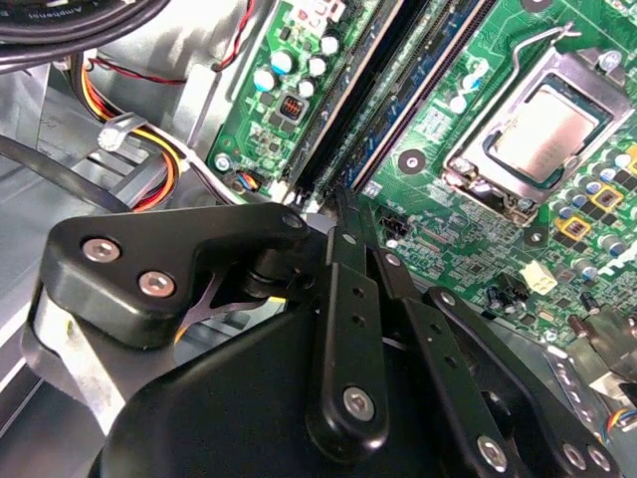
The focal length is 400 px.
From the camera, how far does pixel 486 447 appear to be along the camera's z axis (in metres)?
0.07

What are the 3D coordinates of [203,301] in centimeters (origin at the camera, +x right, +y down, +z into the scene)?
(-2.9, 1.7, 10.0)

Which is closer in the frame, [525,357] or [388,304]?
[388,304]

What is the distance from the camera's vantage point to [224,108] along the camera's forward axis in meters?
0.18

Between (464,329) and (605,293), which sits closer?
(464,329)

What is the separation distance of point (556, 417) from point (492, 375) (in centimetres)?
1.7

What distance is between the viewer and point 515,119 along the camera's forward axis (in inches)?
6.26

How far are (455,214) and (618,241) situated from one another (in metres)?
0.08

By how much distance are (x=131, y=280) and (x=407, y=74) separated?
0.13 meters

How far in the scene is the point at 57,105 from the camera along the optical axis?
15.9 cm

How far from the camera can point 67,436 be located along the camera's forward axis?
163mm

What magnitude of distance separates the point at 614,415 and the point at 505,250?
0.09m

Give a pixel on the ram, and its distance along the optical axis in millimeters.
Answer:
(383, 110), 161 millimeters

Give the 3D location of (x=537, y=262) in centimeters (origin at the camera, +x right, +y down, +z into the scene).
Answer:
(11.3, 1.4, 20.0)

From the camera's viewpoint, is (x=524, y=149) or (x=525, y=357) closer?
(x=524, y=149)

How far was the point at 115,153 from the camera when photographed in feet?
0.61

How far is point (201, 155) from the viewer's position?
18.6 centimetres

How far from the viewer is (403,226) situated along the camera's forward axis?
19.0 cm
